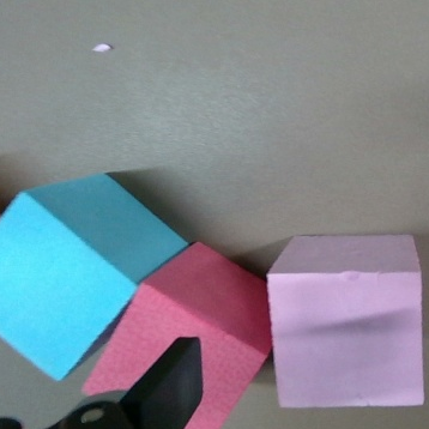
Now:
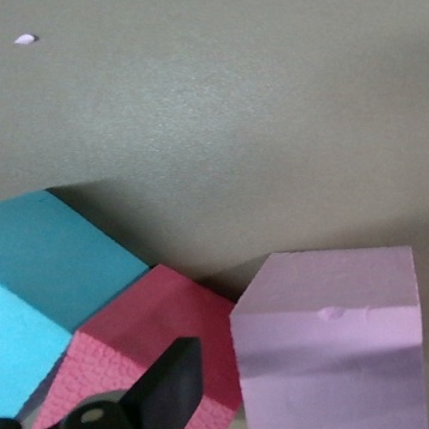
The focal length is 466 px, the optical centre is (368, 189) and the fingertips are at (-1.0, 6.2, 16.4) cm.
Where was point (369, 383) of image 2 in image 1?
[377, 336]
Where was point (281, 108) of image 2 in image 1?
[310, 114]
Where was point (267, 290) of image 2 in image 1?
[296, 259]
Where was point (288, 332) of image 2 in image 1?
[313, 290]
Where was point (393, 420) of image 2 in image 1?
[395, 368]
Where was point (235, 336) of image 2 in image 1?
[271, 291]
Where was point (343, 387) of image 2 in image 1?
[355, 339]
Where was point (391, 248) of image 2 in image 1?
[396, 236]
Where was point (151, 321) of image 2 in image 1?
[197, 283]
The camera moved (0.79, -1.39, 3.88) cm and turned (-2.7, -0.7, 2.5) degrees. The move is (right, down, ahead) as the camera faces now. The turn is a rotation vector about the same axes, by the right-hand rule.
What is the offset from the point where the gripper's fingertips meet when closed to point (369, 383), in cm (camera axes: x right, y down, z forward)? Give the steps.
Match in image 1: (377, 336)
Lens distortion: small
Without the rotation = (377, 336) rotated by (2.7, 0.7, -2.5) degrees = (388, 312)
Shift in y = 312 - 383 = -71 px
Pixels from centre = 312 - 189 = 123 px
Depth = (focal length * move down - pixels from centre * move ahead) / shift = (466 * (-1.39) - 123 * 3.88) / (-71) = (-647.74 - 477.24) / (-71) = -1124.98 / (-71) = 15.8 cm
Right of the camera = (x - centre x) * depth / focal length = (369 - 368) * 15.8 / 466 = 0.0 cm
Down from the camera = (y - centre y) * depth / focal length = (383 - 189) * 15.8 / 466 = 6.6 cm
From the fingertips = (right, down, depth) - fingertips = (0.0, 6.6, 15.8) - (-1.0, 6.2, 16.4) = (1.0, 0.4, -0.6) cm
Between the fingers? yes
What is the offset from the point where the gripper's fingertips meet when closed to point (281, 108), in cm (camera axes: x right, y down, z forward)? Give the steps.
Match in image 1: (310, 114)
Lens distortion: small
Without the rotation = (310, 114) rotated by (2.7, 0.7, -2.5) degrees = (312, 94)
Shift in x = 312 - 281 = 31 px
Pixels from centre = 312 - 368 = -56 px
Depth = (focal length * move right - pixels from centre * move ahead) / shift = (466 * 0.79 - (-56) * 3.88) / 31 = (368.14 - (-217.28)) / 31 = 585.42 / 31 = 18.9 cm
Right of the camera = (x - centre x) * depth / focal length = (281 - 368) * 18.9 / 466 = -3.5 cm
Down from the camera = (y - centre y) * depth / focal length = (108 - 189) * 18.9 / 466 = -3.3 cm
From the fingertips = (right, down, depth) - fingertips = (-3.5, -3.3, 18.9) - (-1.0, 6.2, 16.4) = (-2.5, -9.5, 2.5) cm
Between the fingers? no
